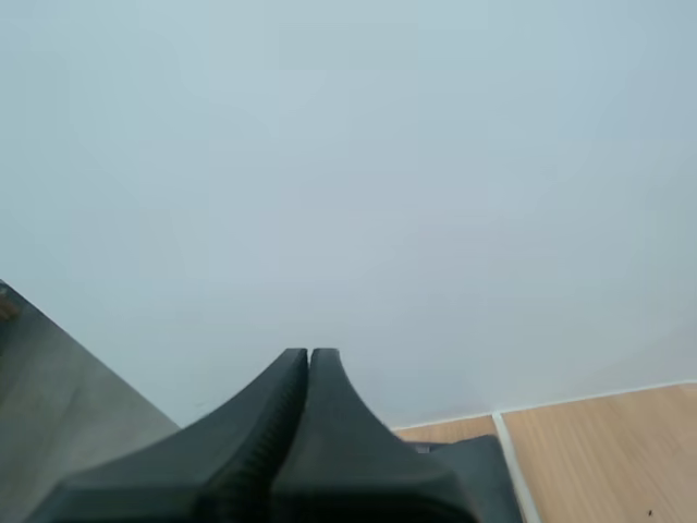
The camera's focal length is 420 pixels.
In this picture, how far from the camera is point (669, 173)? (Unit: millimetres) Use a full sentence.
In camera coordinates, point (669, 173) has a depth of 270 mm.
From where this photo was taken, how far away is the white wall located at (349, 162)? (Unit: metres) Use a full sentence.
In camera coordinates, the white wall located at (349, 162) has a depth of 0.245 m.
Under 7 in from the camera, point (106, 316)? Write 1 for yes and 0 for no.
0
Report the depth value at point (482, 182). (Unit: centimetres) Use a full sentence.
Point (482, 182) appears at a camera distance of 26.3 cm.
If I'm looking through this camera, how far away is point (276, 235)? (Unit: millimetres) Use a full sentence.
The distance from the camera to point (276, 235) is 275 mm.
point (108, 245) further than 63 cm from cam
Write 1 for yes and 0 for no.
0
